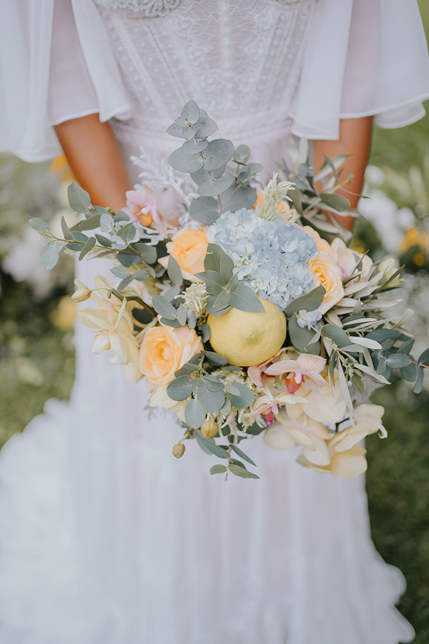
Depth of the pink orchid at column 272, row 404 from the viewer? Give it in millimetres. No need to be exact.
Answer: Depth: 572 mm.
What's the length of the vector from the point at column 80, row 137 to the pink orchid at column 272, row 404? Give it in millimetres. No need to be exact.
Answer: Close to 431 mm.
What distance is there between the pale yellow orchid at column 114, row 334 and the yellow lemon at column 248, row 334? Give it in millimetres. No need to be exact.
Answer: About 132 mm apart.
Which is nearest the camera out of the yellow lemon and the point at column 8, row 106?
Answer: The yellow lemon is nearer.
What's the distance from my viewpoint to the pale yellow orchid at column 114, row 334? Give it in millimetres. No need to be exact.
Answer: 579 mm.
Which is at less depth: the point at column 80, row 137 or the blue hydrangea?
Answer: The blue hydrangea is nearer.
What's the depth of the point at column 318, row 35 in this frame? Give it in millimetres. No need to be exact.
Answer: 721 mm, roughly.
how far the blue hydrangea at column 266, row 254 from the point at column 8, row 106
Give it in millimetres. No need to be exact.
Answer: Straight line: 397 mm.
